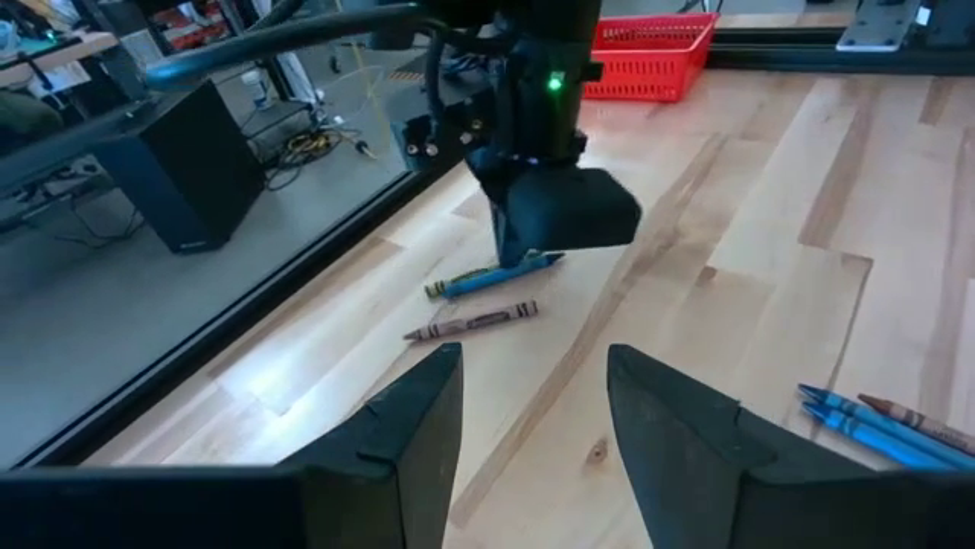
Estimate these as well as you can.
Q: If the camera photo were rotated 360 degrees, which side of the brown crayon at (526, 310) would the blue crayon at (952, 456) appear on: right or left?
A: Right
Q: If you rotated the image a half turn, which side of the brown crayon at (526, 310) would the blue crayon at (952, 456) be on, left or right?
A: Left
